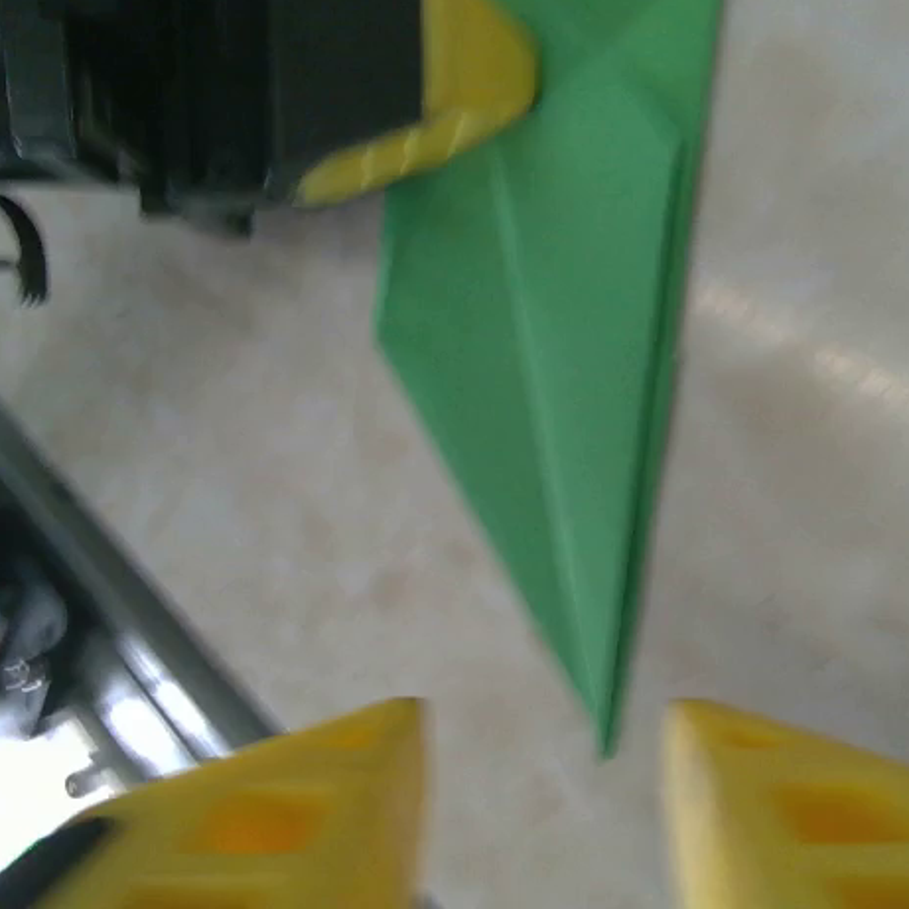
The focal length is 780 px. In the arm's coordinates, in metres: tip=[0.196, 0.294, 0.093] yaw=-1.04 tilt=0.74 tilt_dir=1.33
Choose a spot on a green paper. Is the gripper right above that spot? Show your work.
Green paper: pixel (535, 257)
Where the gripper would land: (765, 621)
Error right in the image: about -0.055 m
Error up in the image: about 0.086 m
Image right, in the arm's axes = (cos(yaw), sin(yaw)) = (cos(-1.04), sin(-1.04)) = (0.506, -0.862)
Image up, in the arm's axes = (-sin(yaw), cos(yaw)) = (0.862, 0.506)
Move = error right * image right + error up * image up = -0.055 * (0.506, -0.862) + 0.086 * (0.862, 0.506) = (0.046, 0.091) m
New position = tip + move = (0.196, 0.294) + (0.046, 0.091) = (0.242, 0.385) m
Length of the move = sqrt(0.046^2 + 0.091^2) = 0.102 m
Lined up (within 0.02 m)? 0.102 >= 0.02, so no
